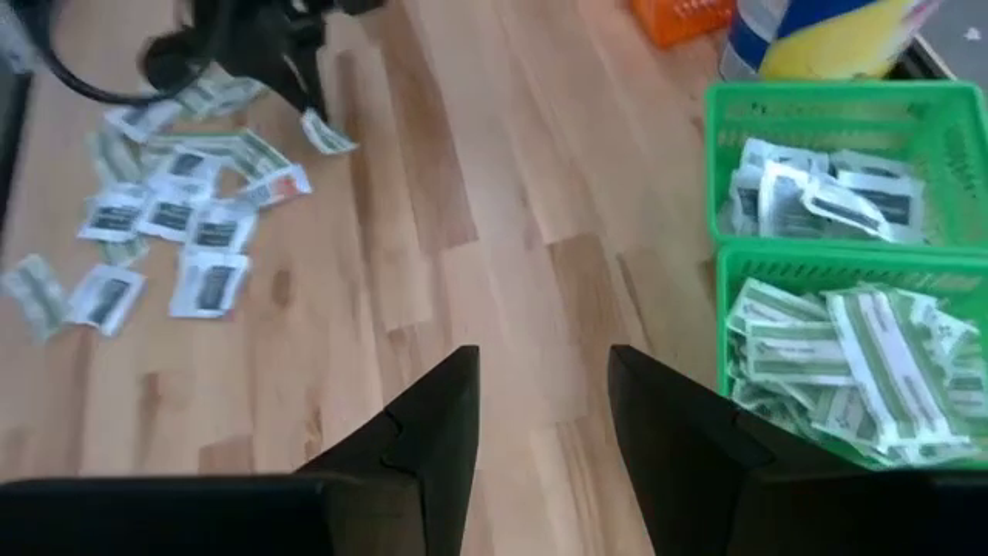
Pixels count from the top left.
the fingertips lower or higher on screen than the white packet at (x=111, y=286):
lower
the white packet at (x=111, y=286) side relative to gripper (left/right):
left
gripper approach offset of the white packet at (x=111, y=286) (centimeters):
27
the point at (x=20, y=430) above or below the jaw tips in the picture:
below
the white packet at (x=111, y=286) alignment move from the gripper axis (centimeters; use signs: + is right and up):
(-32, -9)
